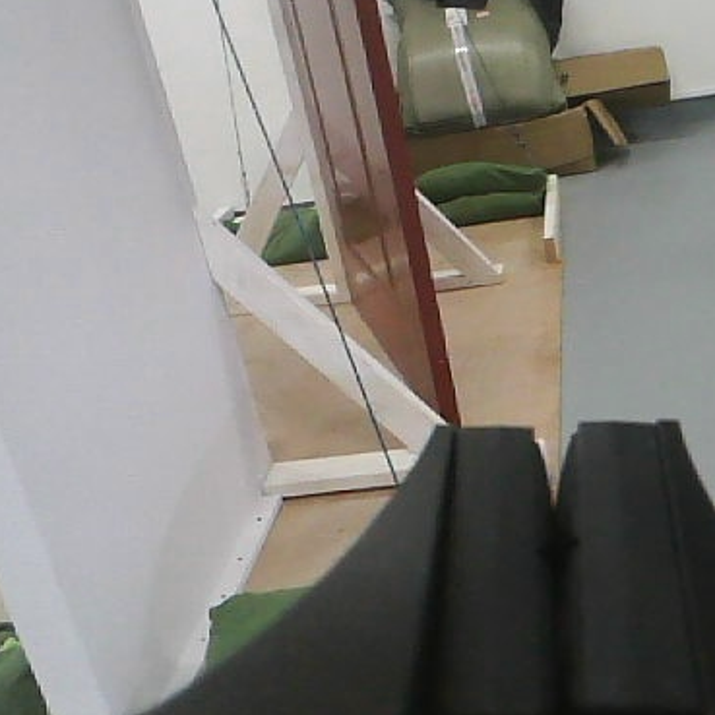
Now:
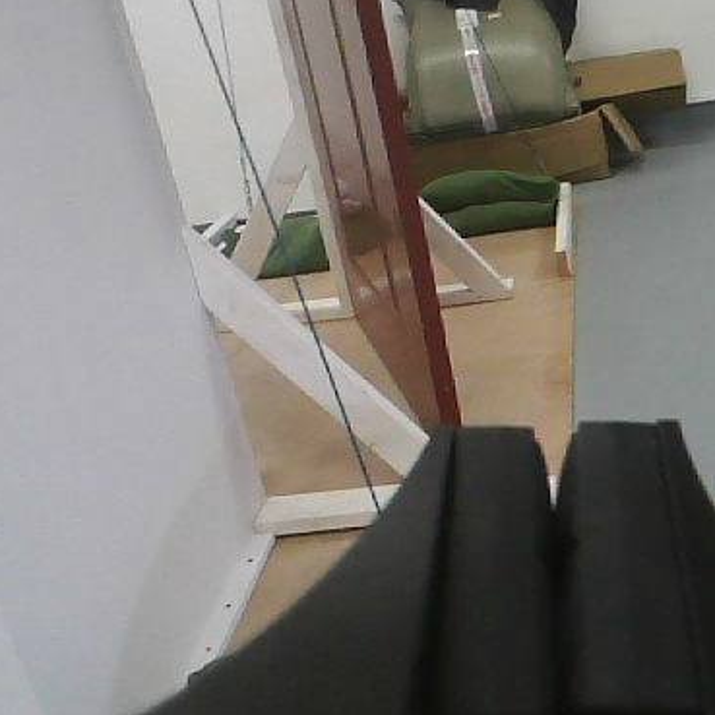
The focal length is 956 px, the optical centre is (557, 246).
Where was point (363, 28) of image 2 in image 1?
[362, 22]
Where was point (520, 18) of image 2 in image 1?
[508, 17]
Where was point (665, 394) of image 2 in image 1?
[650, 375]
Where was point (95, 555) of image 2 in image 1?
[123, 502]
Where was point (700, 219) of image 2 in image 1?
[682, 209]
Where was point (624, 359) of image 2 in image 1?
[609, 337]
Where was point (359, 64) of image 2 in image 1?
[358, 57]
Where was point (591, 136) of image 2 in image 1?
[578, 131]
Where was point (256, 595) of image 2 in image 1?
[266, 552]
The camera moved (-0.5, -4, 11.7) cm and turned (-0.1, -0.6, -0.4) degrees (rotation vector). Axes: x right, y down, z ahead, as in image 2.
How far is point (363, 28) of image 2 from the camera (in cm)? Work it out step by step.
In image 1: (362, 22)
Lens distortion: small
With the camera's turn undone = (362, 22) rotated by (0.1, 0.6, 0.4) degrees = (374, 19)
Shift in x = 374 - 363 = 11 px
Pixels from centre = 374 - 557 = -183 px
Depth = (focal length * move right - pixels from centre * move ahead) / shift = (956 * (-0.5) - (-183) * 11.7) / 11 = (-478 - (-2141.1)) / 11 = 1663.1 / 11 = 151.2 cm
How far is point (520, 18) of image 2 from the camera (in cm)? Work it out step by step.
In image 1: (508, 17)
Lens distortion: small
With the camera's turn undone = (508, 17) rotated by (0.1, 0.6, 0.4) degrees = (520, 15)
Shift in y = 15 - 18 = -3 px, too small to triangulate
Depth by eye ~ 349.0 cm
